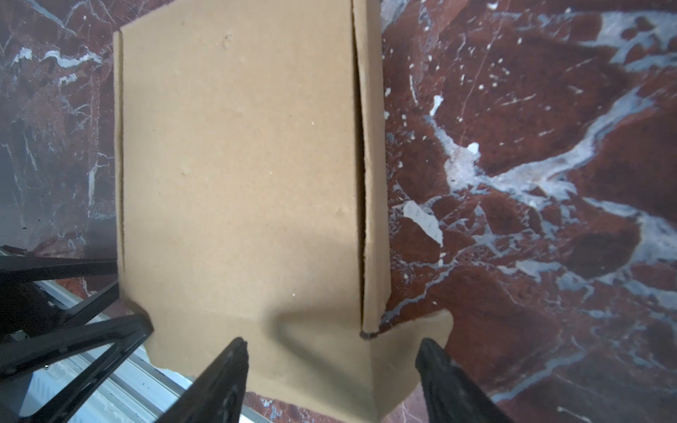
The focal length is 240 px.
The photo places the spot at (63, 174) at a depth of 0.261 m.
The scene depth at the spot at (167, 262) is 0.134 m.
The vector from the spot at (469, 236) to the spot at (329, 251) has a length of 0.077 m.
